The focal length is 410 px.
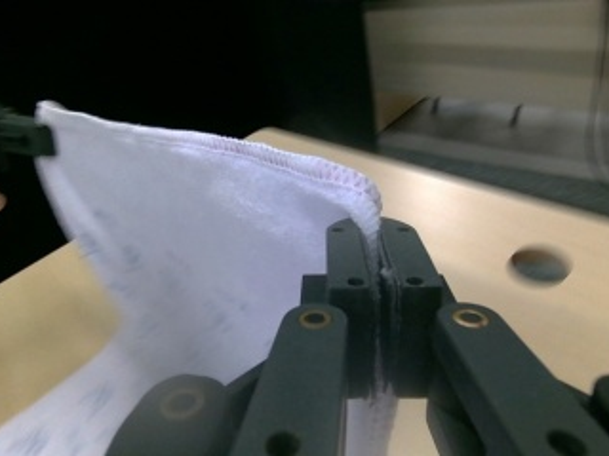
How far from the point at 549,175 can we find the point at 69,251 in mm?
1474

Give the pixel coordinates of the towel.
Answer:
(204, 217)

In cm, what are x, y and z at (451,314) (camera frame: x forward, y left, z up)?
(6.9, -2.5, -1.5)

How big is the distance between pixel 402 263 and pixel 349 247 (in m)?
0.013

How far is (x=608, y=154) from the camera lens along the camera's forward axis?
53.20 inches

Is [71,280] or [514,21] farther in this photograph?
[514,21]

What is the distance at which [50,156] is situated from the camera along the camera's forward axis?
30.8 cm

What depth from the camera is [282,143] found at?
0.689m

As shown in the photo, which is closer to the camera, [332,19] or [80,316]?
[80,316]

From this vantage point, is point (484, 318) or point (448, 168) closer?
point (484, 318)

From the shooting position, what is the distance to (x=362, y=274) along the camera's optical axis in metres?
0.081

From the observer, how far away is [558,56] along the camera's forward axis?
1.199 meters

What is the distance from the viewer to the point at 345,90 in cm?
139.1

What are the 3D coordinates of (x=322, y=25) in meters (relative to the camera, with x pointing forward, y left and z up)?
(1.269, -0.058, 0.625)

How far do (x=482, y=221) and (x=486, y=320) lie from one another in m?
0.379

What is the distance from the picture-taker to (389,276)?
84mm

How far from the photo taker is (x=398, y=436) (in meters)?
0.276

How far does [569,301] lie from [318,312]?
32.6 cm
